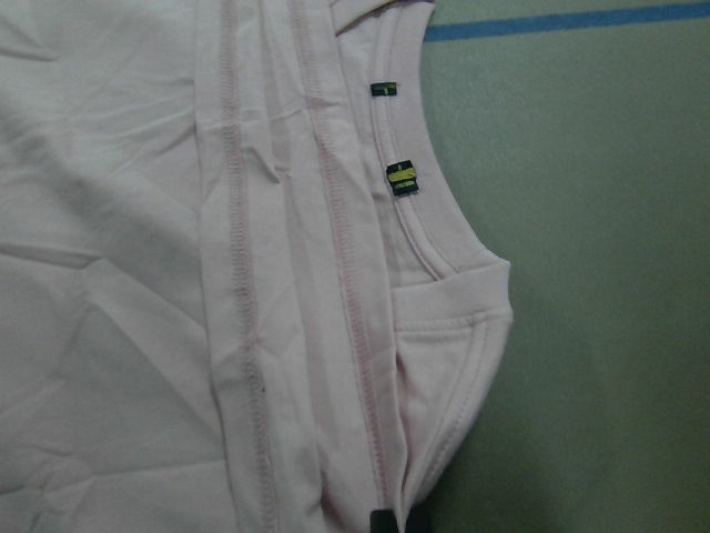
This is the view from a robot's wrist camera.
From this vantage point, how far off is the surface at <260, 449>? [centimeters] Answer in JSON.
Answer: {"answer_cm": 19.2}
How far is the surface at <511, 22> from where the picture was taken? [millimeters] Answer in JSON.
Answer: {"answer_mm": 261}
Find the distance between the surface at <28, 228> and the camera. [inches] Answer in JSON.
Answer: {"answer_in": 9.1}
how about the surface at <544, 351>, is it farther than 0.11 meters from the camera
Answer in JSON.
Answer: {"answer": true}
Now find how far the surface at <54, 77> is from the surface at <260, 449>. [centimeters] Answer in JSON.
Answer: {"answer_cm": 21.0}
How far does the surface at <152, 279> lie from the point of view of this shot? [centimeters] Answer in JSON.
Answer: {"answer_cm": 22.4}
